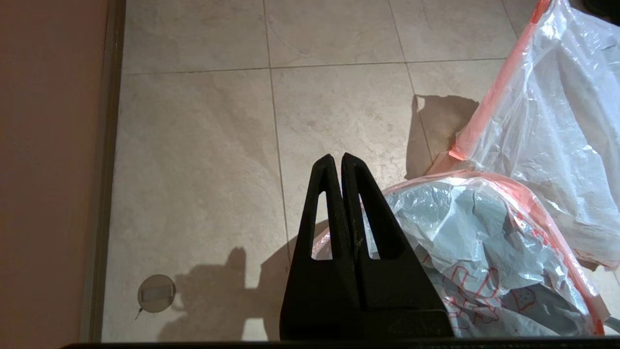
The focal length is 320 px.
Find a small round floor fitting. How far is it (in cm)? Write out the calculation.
Location: (156, 293)
Edges: (137, 296), (176, 291)
Size in the image = √((176 - 137)² + (296 - 291)²) = 39 px
True size ≈ 6.2 cm
Distance = focal length · true size / size in the image = 320 · 6.2 / 39 = 50.9 cm
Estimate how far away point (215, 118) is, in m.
0.644
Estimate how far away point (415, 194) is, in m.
0.312
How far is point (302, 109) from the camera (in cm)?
67.3
